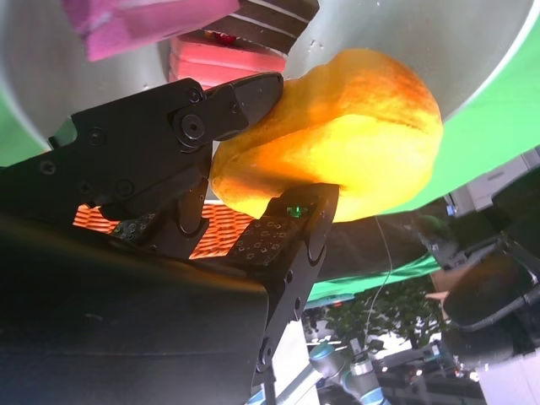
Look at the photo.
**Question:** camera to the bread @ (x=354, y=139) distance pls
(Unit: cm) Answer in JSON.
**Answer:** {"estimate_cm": 10.5}

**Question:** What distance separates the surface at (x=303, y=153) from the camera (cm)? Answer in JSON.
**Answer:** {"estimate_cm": 11.1}

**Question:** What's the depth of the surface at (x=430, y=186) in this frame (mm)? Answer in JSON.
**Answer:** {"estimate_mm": 574}

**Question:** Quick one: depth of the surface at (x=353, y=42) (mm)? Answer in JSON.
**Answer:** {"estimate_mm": 220}

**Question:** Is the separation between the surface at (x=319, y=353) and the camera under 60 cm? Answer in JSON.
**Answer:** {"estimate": false}

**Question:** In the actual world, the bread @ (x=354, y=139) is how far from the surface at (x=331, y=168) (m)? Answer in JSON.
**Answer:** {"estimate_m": 0.015}

